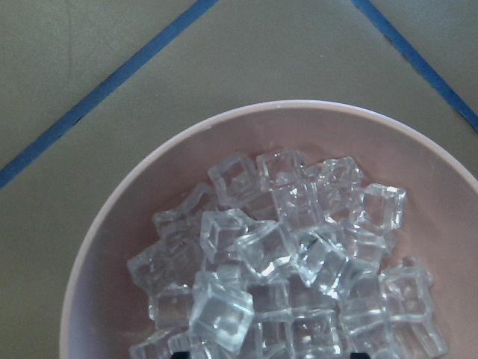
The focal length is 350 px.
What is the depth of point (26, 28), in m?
0.25
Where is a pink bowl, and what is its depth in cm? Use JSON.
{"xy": [105, 319], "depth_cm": 16.7}
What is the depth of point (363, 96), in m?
0.25
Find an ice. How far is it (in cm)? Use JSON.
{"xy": [281, 168], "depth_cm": 19.2}
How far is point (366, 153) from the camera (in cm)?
18.2
